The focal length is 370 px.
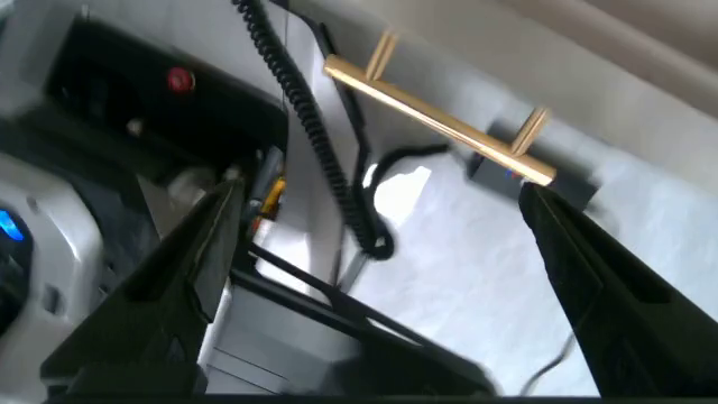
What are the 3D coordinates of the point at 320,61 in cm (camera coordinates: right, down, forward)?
(-4.0, -14.8, 38.5)

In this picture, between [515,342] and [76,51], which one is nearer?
[76,51]

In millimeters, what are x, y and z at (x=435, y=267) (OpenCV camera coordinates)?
(149, 128, 710)

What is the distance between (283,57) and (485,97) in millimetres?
335

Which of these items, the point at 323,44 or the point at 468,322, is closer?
the point at 323,44

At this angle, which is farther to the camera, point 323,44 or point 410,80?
point 410,80

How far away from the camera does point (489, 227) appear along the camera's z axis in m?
0.654

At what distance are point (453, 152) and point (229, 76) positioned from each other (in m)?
0.370

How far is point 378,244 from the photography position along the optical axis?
0.480 metres

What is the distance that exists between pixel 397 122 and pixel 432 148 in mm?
72

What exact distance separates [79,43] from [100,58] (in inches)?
1.02

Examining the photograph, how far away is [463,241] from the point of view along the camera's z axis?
0.677 metres

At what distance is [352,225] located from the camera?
1.501 feet

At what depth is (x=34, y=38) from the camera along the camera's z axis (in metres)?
0.415

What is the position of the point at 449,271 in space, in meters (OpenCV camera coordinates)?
(0.175, 0.134, 0.709)

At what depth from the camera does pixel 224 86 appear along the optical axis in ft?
1.360

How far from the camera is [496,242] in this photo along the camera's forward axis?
0.666 m

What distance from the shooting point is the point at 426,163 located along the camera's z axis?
0.625m

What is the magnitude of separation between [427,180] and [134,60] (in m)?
0.455

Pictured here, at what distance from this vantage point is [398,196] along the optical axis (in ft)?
2.166

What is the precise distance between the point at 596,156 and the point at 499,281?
0.909 feet
